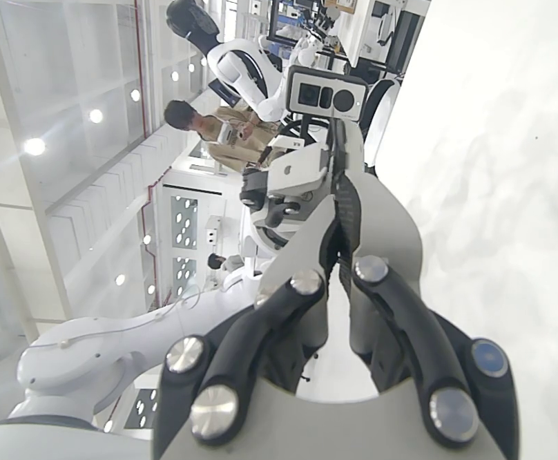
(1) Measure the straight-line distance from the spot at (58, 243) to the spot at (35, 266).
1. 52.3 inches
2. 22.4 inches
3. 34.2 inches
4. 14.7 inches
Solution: 2. 22.4 inches
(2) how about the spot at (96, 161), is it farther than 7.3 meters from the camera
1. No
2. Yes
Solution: 1. No
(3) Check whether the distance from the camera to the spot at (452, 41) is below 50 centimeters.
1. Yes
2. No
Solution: 1. Yes
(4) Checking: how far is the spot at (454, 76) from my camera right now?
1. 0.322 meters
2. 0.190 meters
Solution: 1. 0.322 meters
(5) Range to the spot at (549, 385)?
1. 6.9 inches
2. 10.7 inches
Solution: 1. 6.9 inches
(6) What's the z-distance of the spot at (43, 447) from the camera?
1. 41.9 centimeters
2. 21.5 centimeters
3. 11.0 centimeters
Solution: 1. 41.9 centimeters
